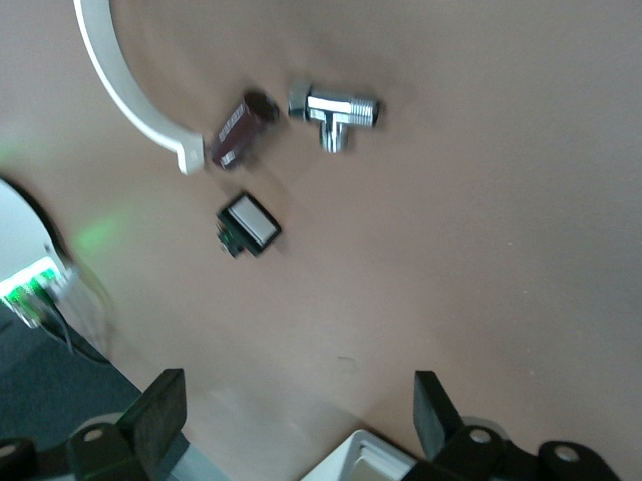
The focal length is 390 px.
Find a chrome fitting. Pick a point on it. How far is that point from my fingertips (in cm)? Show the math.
Where the fingertips would meet: at (299, 391), depth ≈ 16.4 cm
Chrome fitting: at (337, 110), depth ≈ 24.2 cm
Ahead = object depth - fingertip depth = 24.2 - 16.4 = 7.8 cm
Right of the fingertips ≈ 1.9 cm
Down from the fingertips ≈ -14.6 cm
Straight-line distance = √(ahead² + right² + down²) = √(7.8² + 1.9² + (-14.6)²) = 16.7 cm
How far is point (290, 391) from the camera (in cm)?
49.4
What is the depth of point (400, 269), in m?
0.31
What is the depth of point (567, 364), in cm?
29.8
